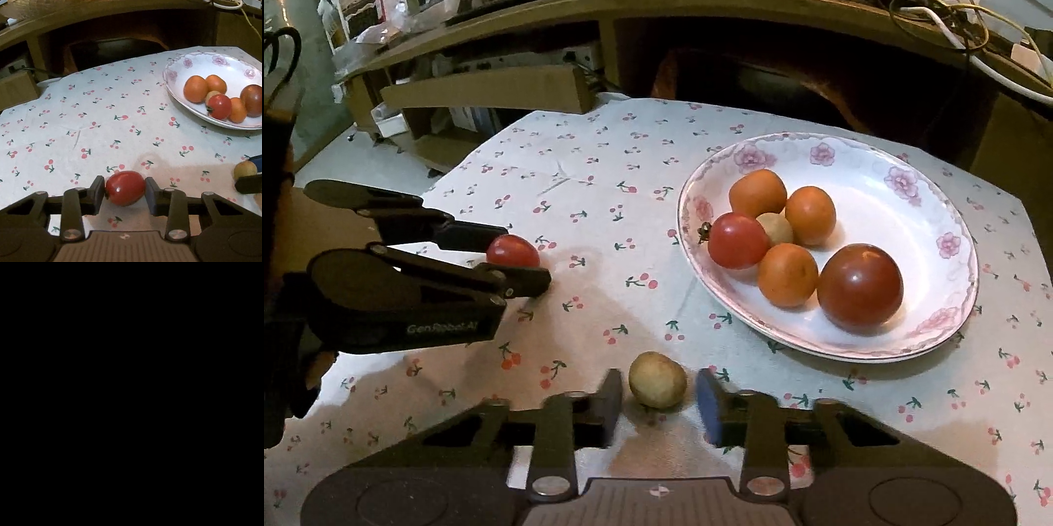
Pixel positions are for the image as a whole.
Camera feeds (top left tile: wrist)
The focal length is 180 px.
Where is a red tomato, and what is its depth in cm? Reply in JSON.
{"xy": [125, 187], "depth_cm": 14.2}
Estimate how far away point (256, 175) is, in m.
0.123
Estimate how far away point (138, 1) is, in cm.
25.0
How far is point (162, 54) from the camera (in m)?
0.341
